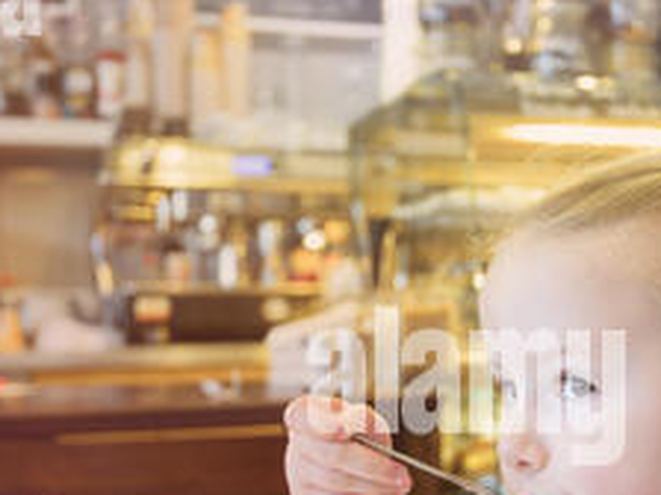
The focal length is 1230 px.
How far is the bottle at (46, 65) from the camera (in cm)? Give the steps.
Edge pixels: (42, 25), (46, 117)
Physical span ≈ 27.9 cm
Span in pixels = sqrt((46 - 42)^2 + (117 - 25)^2) = 92 px
Depth = focal length * physical span / span in pixels = 1230 * 27.9 / 92 = 373.0 cm
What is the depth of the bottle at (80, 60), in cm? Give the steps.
Edge pixels: (74, 14), (79, 118)
Physical span ≈ 31.3 cm
Span in pixels = sqrt((79 - 74)^2 + (118 - 14)^2) = 104 px
Depth = focal length * physical span / span in pixels = 1230 * 31.3 / 104 = 370.2 cm
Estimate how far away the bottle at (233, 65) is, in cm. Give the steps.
Edge pixels: (235, 2), (234, 115)
Physical span ≈ 34.7 cm
Span in pixels = sqrt((235 - 234)^2 + (115 - 2)^2) = 113 px
Depth = focal length * physical span / span in pixels = 1230 * 34.7 / 113 = 377.7 cm
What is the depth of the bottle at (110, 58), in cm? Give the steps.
Edge pixels: (110, 11), (110, 119)
Physical span ≈ 32.0 cm
Span in pixels = 119 - 11 = 108 px
Depth = focal length * physical span / span in pixels = 1230 * 32.0 / 108 = 364.4 cm
